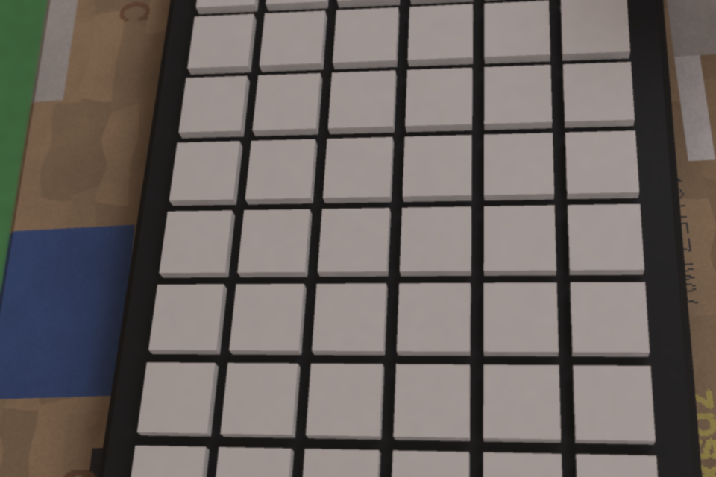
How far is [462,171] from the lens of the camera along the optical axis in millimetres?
245

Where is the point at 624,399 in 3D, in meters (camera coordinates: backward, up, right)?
(-0.218, -0.034, 0.056)

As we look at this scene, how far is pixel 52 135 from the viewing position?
287mm

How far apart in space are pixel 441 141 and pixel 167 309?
0.08m

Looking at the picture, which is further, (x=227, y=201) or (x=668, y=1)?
(x=668, y=1)

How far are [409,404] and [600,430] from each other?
0.04 metres

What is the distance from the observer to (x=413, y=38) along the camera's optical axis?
0.860 ft

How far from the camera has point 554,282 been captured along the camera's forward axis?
0.23m

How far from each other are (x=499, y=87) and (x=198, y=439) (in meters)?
0.11

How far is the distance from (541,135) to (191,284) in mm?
90

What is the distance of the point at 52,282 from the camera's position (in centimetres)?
26.8

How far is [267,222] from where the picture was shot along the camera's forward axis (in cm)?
24.7

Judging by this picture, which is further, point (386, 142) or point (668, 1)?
point (668, 1)

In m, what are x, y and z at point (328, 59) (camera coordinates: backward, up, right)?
(-0.267, 0.046, -0.008)

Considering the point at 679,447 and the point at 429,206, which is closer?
the point at 679,447

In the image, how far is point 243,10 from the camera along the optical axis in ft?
0.91

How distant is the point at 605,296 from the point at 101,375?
0.12 m

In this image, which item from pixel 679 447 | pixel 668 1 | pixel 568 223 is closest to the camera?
pixel 679 447

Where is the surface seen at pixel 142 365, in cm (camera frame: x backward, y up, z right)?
(-24.0, -2.9, -5.0)

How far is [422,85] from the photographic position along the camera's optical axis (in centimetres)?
25.6

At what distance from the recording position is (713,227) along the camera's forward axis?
248 mm

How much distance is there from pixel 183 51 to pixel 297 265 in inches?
2.85

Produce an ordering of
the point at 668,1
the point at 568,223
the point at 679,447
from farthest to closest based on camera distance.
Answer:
the point at 668,1 > the point at 568,223 > the point at 679,447
